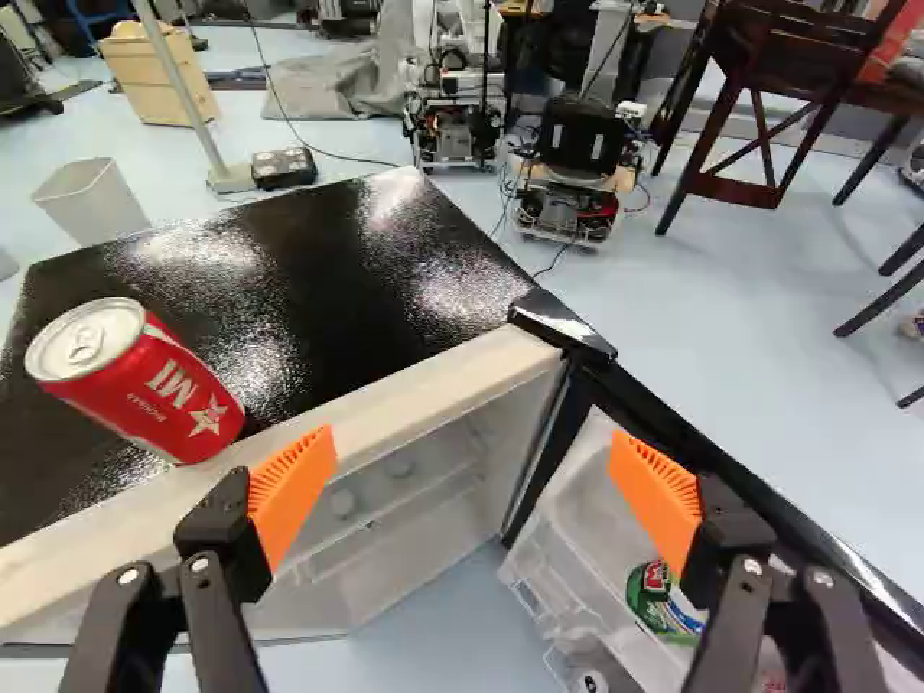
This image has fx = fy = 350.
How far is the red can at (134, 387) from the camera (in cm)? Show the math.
Actual size ≈ 6.2 cm
Edge pixels: (111, 428), (168, 331)
Size in the image = √((168 - 111)² + (428 - 331)²) = 113 px
Distance from the camera = focal length · actual size / size in the image = 350 · 6.2 / 113 = 19.2 cm
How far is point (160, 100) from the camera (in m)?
2.479
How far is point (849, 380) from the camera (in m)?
1.289
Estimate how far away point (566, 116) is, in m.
1.280
